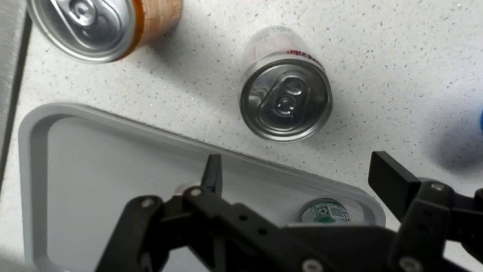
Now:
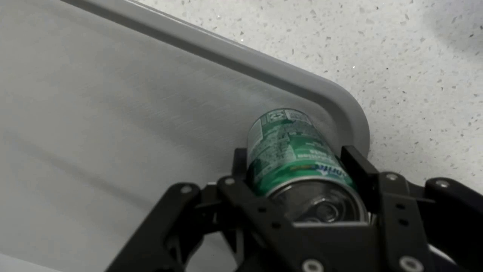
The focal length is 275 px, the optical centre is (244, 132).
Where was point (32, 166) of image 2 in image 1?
hidden
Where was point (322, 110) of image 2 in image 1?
[354, 203]
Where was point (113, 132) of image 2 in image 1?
hidden
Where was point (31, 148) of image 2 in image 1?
hidden
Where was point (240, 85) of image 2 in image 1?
[301, 190]
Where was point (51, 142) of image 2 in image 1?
hidden
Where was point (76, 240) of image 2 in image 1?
out of view
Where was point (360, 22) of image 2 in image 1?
hidden
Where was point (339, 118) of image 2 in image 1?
[366, 208]
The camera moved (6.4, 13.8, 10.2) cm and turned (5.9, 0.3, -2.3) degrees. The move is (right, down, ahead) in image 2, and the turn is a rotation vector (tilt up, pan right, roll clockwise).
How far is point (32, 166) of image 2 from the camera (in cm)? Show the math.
In image 1: hidden, so can't triangulate
Estimated depth ≈ 24.3 cm
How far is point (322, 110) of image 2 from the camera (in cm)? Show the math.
In image 1: (354, 203)
Lens distortion: small
Corrected for the turn = (354, 203) rotated by (-5.9, -0.3, 2.3) degrees = (352, 238)
Shift in y = 238 − 110 = 128 px
Pixels from centre = 238 − 132 = 106 px
Depth = (focal length × move down − pixels from centre × move ahead) ÷ shift = (275 × 13.8 − 106 × 10.2) ÷ 128 = (3795 − 1081.2) ÷ 128 = 2713.8 ÷ 128 = 21.2 cm
